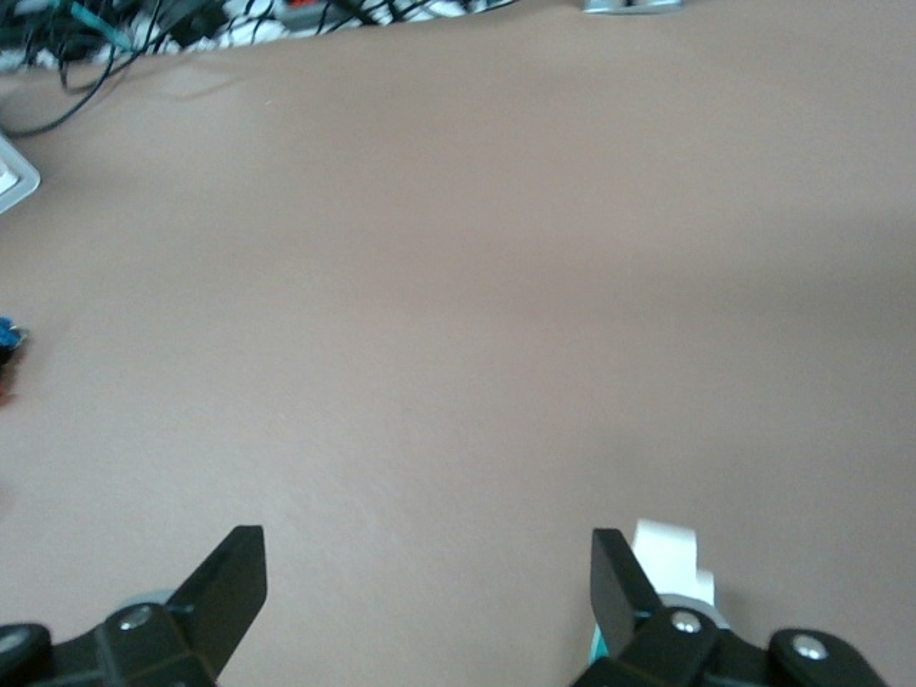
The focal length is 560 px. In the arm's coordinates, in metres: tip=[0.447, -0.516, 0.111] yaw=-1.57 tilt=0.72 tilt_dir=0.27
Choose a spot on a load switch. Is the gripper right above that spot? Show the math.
Load switch: pixel (667, 553)
Going straight down, the gripper lands at: (501, 620)
Offset right in the picture: about 0.078 m
Offset up in the picture: about 0.019 m
Picture right, in the arm's axes = (cos(yaw), sin(yaw)) = (cos(-1.57), sin(-1.57)) = (0.001, -1.000)
Picture up, in the arm's axes = (-sin(yaw), cos(yaw)) = (1.000, 0.001)
Move = offset right * picture right + offset up * picture up = 0.078 * (0.001, -1.000) + 0.019 * (1.000, 0.001) = (0.019, -0.078) m
Goal = tip + move = (0.447, -0.516) + (0.019, -0.078) = (0.466, -0.594) m
Length of the move = sqrt(0.019^2 + (-0.078)^2) = 0.080 m
Lined up (within 0.02 m)? 0.080 >= 0.02, so no
